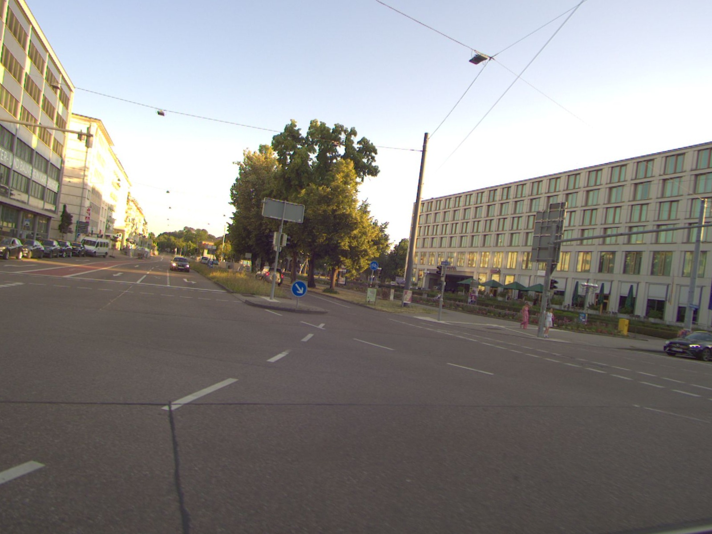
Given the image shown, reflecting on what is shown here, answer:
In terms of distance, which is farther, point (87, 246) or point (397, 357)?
point (87, 246)

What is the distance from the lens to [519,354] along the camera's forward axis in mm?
12841

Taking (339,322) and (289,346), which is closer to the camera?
(289,346)

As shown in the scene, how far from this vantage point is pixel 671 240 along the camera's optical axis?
56517 mm

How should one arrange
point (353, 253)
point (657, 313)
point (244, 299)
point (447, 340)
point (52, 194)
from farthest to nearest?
point (52, 194) → point (657, 313) → point (353, 253) → point (244, 299) → point (447, 340)

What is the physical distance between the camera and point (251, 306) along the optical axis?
16866 mm

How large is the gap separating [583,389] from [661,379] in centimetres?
474

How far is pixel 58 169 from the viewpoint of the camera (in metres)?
62.3

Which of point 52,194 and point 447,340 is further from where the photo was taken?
point 52,194

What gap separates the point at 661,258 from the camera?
188ft

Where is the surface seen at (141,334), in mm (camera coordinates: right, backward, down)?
(-3970, -8030, 1197)

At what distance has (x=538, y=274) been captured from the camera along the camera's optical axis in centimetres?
7513

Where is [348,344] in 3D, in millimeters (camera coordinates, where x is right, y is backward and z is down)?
(-192, -10218, 1743)

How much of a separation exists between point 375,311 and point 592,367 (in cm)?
1434

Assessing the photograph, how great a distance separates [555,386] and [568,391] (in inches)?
15.0

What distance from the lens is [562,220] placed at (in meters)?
24.3

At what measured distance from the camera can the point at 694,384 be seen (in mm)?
11157

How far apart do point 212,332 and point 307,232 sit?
30472 mm

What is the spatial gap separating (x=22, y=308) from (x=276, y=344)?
5.57 m

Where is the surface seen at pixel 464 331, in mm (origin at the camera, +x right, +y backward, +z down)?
(4957, -20096, 2863)

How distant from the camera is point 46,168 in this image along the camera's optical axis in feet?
187

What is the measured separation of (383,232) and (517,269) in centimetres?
4689

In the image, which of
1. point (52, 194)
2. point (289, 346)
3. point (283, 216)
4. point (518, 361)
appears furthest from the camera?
point (52, 194)
